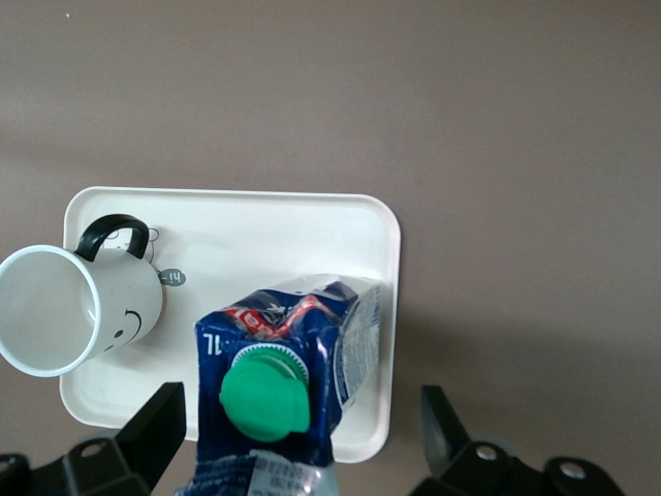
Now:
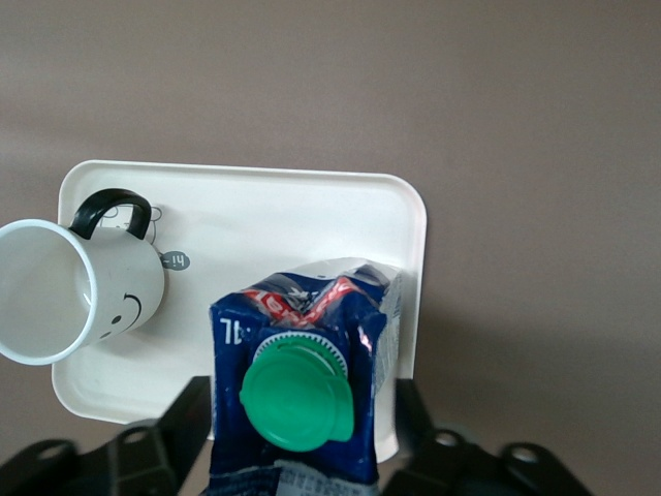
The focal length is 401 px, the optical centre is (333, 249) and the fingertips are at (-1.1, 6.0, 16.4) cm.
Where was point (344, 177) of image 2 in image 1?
[323, 198]
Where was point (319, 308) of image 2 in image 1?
[289, 322]
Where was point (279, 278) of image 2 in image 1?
[260, 295]
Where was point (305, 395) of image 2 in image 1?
[271, 395]
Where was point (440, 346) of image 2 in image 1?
[417, 351]
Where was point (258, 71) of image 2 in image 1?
[245, 102]
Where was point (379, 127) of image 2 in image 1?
[355, 151]
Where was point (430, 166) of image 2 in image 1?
[403, 186]
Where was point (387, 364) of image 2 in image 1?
[365, 369]
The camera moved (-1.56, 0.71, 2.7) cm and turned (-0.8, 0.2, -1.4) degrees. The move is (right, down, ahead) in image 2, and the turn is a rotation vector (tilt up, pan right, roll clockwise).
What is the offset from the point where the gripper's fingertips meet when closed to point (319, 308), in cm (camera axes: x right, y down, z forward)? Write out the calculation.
In image 1: (289, 322)
Lens distortion: small
Without the rotation = (289, 322) rotated by (0.8, -0.2, 1.4) degrees = (286, 315)
Shift in x = 286 - 319 = -33 px
Pixels from centre = 286 - 333 = -47 px
Depth = (focal length * move right - pixels from centre * move ahead) / shift = (401 * (-1.56) - (-47) * 2.7) / (-33) = (-625.56 - (-126.9)) / (-33) = -498.66 / (-33) = 15.1 cm
Right of the camera = (x - centre x) * depth / focal length = (319 - 333) * 15.1 / 401 = -0.5 cm
Down from the camera = (y - centre y) * depth / focal length = (308 - 249) * 15.1 / 401 = 2.2 cm
Offset = (right, down, depth) - fingertips = (-0.5, 2.2, 15.1) - (-1.1, 6.0, 16.4) = (0.6, -3.8, -1.3) cm
Would closing now pinch that exact spot? no
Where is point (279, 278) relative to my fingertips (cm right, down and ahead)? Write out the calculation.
In image 1: (260, 295)
Lens distortion: small
Without the rotation = (260, 295) rotated by (0.8, -0.2, 1.4) degrees = (258, 288)
Shift in x = 258 - 279 = -21 px
Pixels from centre = 258 - 333 = -75 px
Depth = (focal length * move right - pixels from centre * move ahead) / shift = (401 * (-1.56) - (-75) * 2.7) / (-21) = (-625.56 - (-202.5)) / (-21) = -423.06 / (-21) = 20.1 cm
Right of the camera = (x - centre x) * depth / focal length = (279 - 333) * 20.1 / 401 = -2.7 cm
Down from the camera = (y - centre y) * depth / focal length = (278 - 249) * 20.1 / 401 = 1.5 cm
Offset = (right, down, depth) - fingertips = (-2.7, 1.5, 20.1) - (-1.1, 6.0, 16.4) = (-1.6, -4.5, 3.7) cm
Would closing now pinch that exact spot? no
